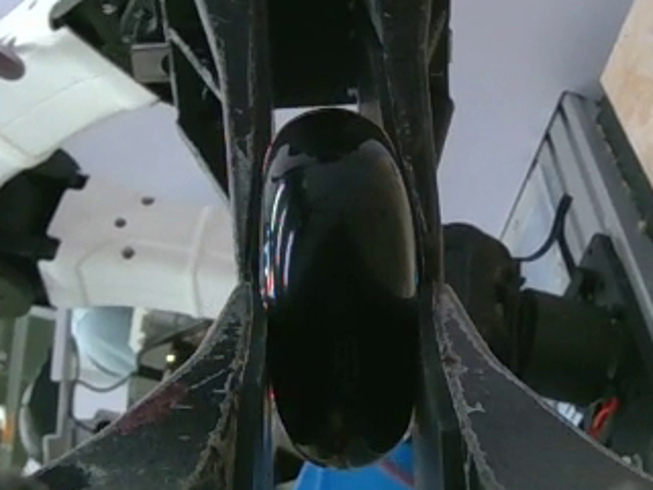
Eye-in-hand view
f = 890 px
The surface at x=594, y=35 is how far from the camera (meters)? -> 0.734 m
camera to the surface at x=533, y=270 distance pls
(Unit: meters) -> 0.734 m
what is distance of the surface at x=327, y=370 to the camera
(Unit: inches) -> 4.7 in
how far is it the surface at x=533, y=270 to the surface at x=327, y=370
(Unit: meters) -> 0.639 m
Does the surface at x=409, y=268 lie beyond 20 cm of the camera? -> no
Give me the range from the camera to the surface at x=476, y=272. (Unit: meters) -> 0.491 m
